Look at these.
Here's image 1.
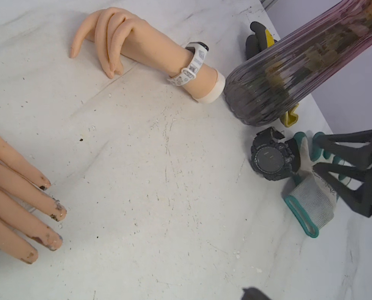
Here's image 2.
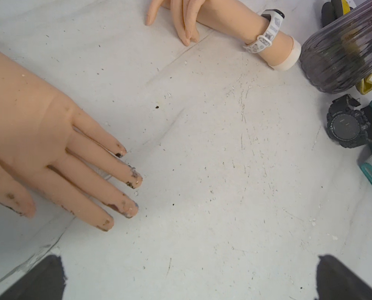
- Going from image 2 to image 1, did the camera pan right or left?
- right
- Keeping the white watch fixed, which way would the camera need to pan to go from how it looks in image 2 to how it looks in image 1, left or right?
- right
